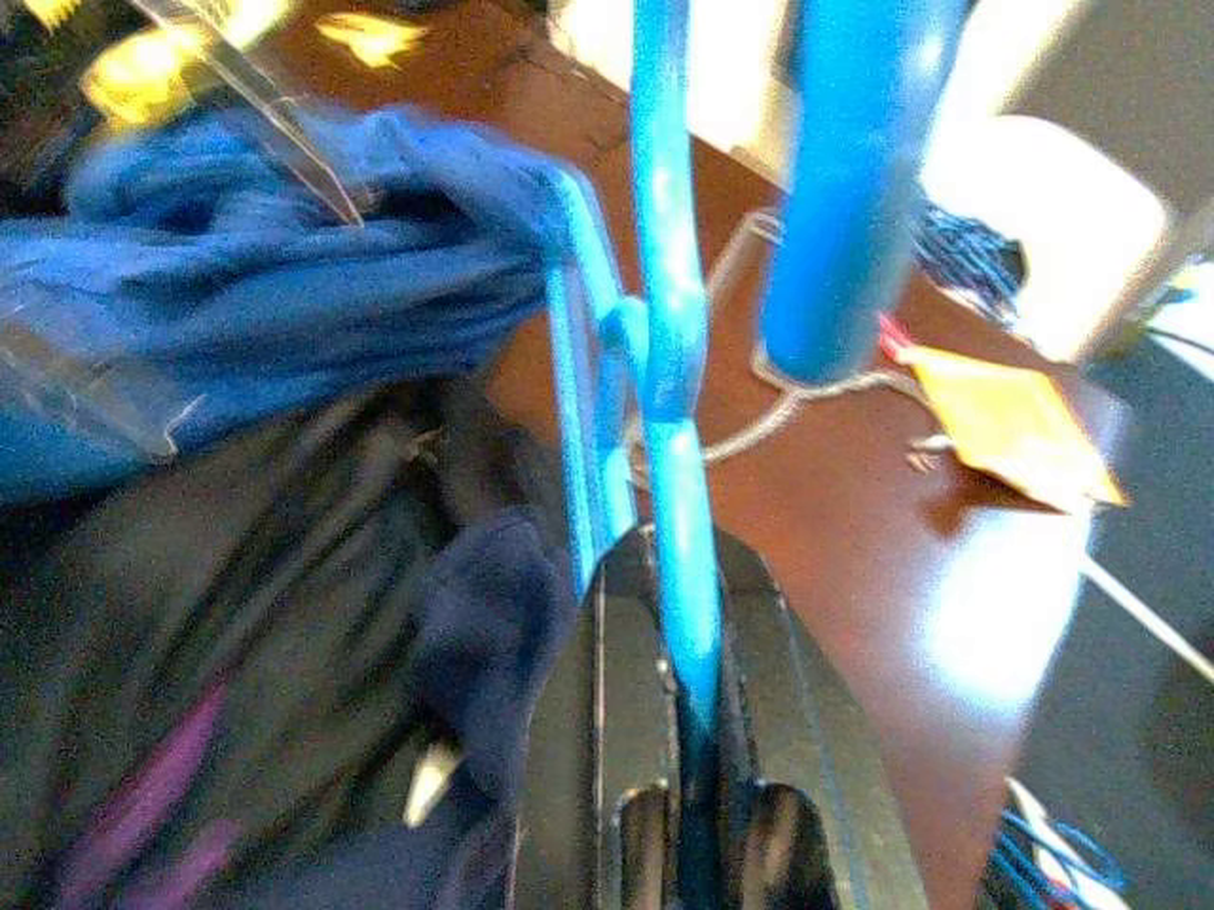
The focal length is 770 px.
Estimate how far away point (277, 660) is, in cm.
24.3
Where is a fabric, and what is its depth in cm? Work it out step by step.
Position in the image: (241, 639)
Opposite edges: (273, 424), (291, 860)
Span in pixels = √((291 − 273)² + (860 − 424)²) = 436 px
Actual span ≈ 14.3 cm
Distance = focal length × actual span / span in pixels = 770 × 14.3 / 436 = 25.3 cm
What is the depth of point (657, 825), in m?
0.06
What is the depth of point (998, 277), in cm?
83.9
